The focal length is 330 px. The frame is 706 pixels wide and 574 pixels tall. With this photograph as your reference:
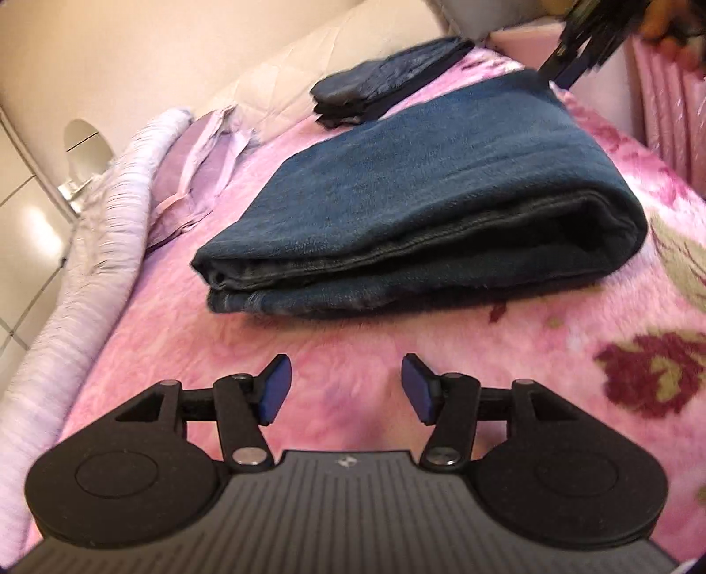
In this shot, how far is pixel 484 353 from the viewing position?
5.24 inches

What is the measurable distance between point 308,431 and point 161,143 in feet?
3.214

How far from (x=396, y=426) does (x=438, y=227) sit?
0.290ft

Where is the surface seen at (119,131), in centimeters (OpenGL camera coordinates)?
(-107.9, 72.9, -111.9)

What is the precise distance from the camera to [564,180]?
0.350ft

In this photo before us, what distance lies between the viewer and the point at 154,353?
369 mm

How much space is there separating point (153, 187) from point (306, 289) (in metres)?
0.820

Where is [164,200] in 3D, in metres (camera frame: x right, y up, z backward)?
(-0.499, 0.231, -0.749)

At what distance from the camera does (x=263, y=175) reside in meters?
0.714

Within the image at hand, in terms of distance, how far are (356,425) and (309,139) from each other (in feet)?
2.299

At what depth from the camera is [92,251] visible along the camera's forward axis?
0.676m

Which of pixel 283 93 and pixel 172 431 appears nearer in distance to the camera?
pixel 172 431

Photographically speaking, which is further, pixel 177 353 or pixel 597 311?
pixel 177 353

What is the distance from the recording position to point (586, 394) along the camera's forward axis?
3.73 inches

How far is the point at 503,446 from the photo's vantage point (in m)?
0.061

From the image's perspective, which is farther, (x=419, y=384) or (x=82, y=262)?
(x=82, y=262)

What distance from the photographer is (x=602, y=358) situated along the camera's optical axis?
0.328 ft

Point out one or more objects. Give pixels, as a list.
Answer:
- striped lilac bolster [88, 283]
- folded jeans [424, 199]
- pink floral blanket [353, 349]
